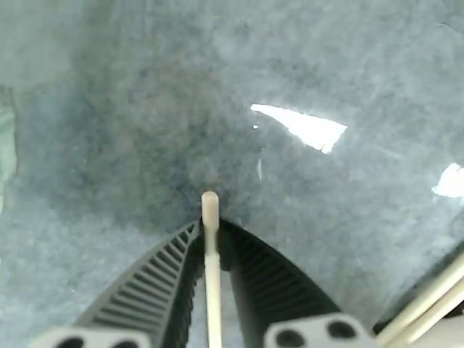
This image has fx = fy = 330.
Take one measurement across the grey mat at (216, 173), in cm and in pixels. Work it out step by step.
True size ≈ 14.3 cm
Endpoints: (16, 173), (441, 173)
Apparent size = 441 - 16 = 425 px
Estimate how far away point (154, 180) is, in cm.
10.8
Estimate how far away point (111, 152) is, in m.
0.102
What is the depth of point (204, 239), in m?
0.117
